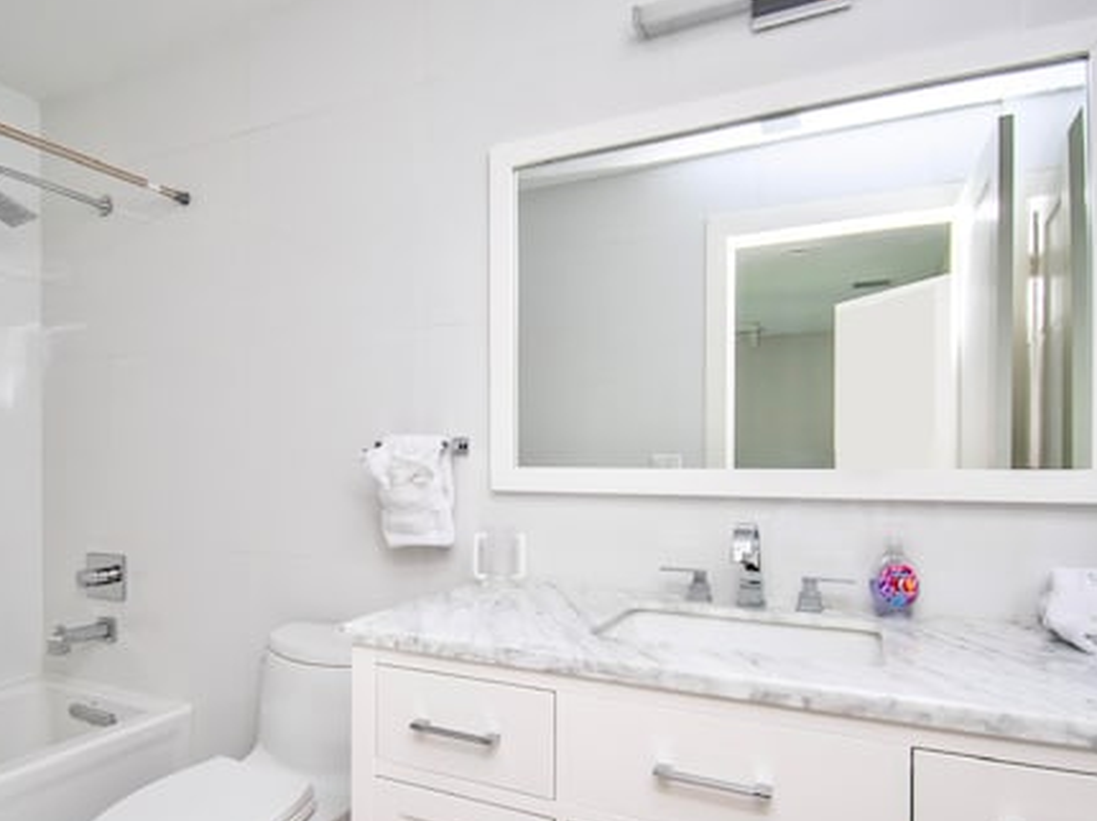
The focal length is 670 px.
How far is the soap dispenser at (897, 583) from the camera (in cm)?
115.0
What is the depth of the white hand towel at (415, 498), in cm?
153.3
